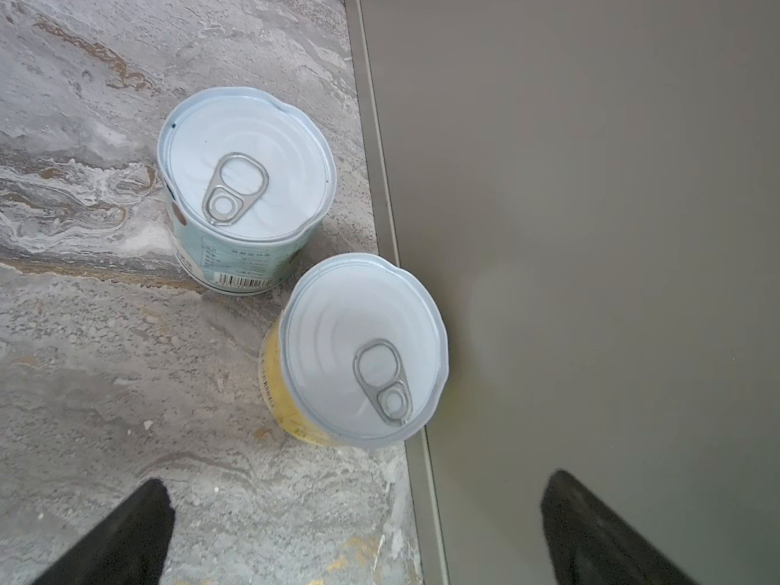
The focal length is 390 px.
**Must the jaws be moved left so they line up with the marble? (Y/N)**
Y

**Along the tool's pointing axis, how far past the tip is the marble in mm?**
The along-axis distance from the fingertips to the marble works out to 73 millimetres.

